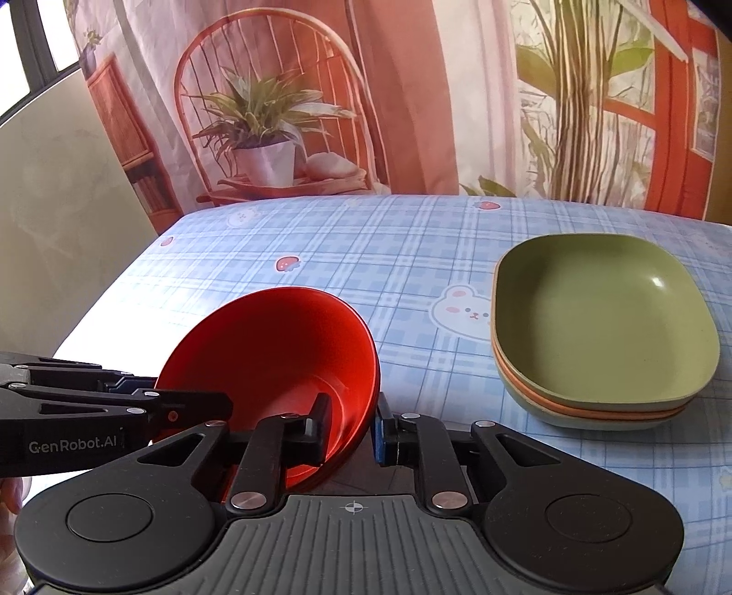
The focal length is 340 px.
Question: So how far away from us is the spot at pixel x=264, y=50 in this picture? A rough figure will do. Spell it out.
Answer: three hundred ninety-two millimetres

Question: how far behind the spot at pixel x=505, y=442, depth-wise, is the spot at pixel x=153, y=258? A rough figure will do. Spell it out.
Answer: three hundred seventy millimetres

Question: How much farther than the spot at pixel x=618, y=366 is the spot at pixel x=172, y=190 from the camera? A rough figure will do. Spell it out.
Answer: five hundred fifty-one millimetres

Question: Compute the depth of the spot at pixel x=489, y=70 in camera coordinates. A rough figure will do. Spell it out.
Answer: three hundred nineteen millimetres

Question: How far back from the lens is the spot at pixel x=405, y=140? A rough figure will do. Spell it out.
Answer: four hundred fifty-four millimetres

